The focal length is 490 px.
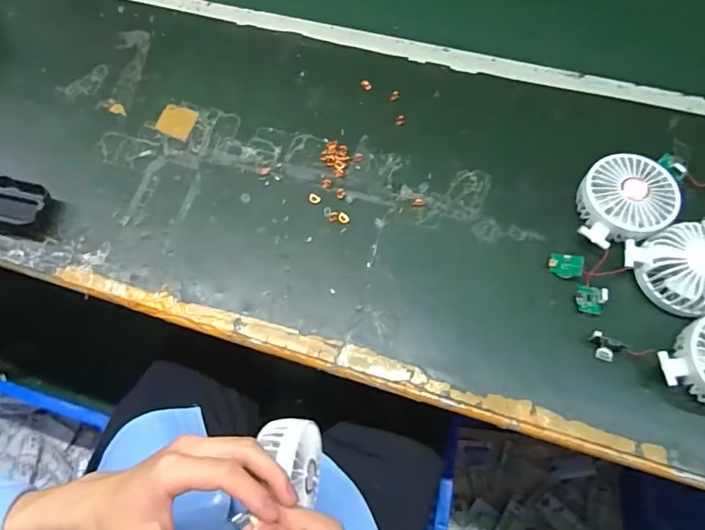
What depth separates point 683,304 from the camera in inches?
18.43

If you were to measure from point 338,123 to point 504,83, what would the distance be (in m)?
0.212

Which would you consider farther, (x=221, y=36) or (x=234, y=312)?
(x=221, y=36)

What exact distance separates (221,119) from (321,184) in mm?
155

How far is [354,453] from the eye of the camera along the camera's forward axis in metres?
0.574

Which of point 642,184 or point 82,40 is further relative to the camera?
point 82,40

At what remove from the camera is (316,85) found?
1.979 ft

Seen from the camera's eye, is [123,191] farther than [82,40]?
No

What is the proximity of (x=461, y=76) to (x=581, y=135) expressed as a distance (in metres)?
0.159

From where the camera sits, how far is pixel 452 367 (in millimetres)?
475

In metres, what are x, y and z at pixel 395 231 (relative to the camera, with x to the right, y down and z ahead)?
(0.046, -0.036, 0.528)

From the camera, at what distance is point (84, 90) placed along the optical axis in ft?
1.968

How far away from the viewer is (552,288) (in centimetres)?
50.0

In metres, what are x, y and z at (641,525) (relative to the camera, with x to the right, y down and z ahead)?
(0.524, 0.472, 0.921)

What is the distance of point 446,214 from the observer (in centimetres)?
53.6

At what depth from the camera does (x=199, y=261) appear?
0.519m

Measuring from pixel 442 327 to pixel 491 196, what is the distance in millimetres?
160

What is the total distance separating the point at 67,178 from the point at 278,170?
0.249m

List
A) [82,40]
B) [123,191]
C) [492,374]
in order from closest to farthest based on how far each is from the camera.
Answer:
[492,374], [123,191], [82,40]

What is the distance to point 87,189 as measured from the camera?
0.552 metres

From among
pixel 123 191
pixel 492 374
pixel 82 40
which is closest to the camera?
pixel 492 374

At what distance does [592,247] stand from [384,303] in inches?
8.53

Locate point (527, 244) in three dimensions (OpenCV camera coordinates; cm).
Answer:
(18.3, -2.2, 51.8)
